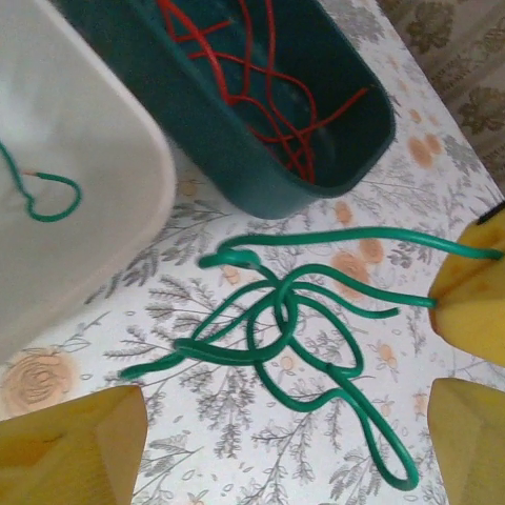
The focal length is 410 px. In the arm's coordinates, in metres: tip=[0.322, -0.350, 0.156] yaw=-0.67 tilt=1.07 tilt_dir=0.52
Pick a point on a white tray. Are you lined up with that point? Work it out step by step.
White tray: at (17, 71)
Spot straight below the gripper: (125, 440)
Gap right in the picture ≈ -0.090 m
Gap up in the picture ≈ 0.163 m
Picture right, in the arm's axes = (cos(yaw), sin(yaw)) = (cos(-0.67), sin(-0.67)) = (0.784, -0.621)
Picture up, in the arm's axes = (-sin(yaw), cos(yaw)) = (0.621, 0.784)
Move = gap right × picture right + gap up × picture up = -0.090 × (0.784, -0.621) + 0.163 × (0.621, 0.784) = (0.031, 0.184) m
Goal = tip + move = (0.322, -0.350) + (0.031, 0.184) = (0.353, -0.166) m
Distance to move = √(0.031² + 0.184²) = 0.187 m
Lined up (within 0.02 m)? 0.187 ≥ 0.02, so no
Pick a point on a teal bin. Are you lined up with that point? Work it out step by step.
Teal bin: at (176, 88)
Spot straight below the gripper: (125, 440)
Gap right in the picture ≈ -0.016 m, after correcting for the viewing angle (in raw pixels, the point is right of the landing spot)
Gap up in the picture ≈ 0.178 m
Picture right, in the arm's axes = (cos(yaw), sin(yaw)) = (cos(-0.67), sin(-0.67)) = (0.784, -0.621)
Picture up, in the arm's axes = (-sin(yaw), cos(yaw)) = (0.621, 0.784)
Move = gap right × picture right + gap up × picture up = -0.016 × (0.784, -0.621) + 0.178 × (0.621, 0.784) = (0.098, 0.149) m
Goal = tip + move = (0.322, -0.350) + (0.098, 0.149) = (0.420, -0.201) m
Distance to move = √(0.098² + 0.149²) = 0.178 m
Lined up (within 0.02 m)? 0.178 ≥ 0.02, so no
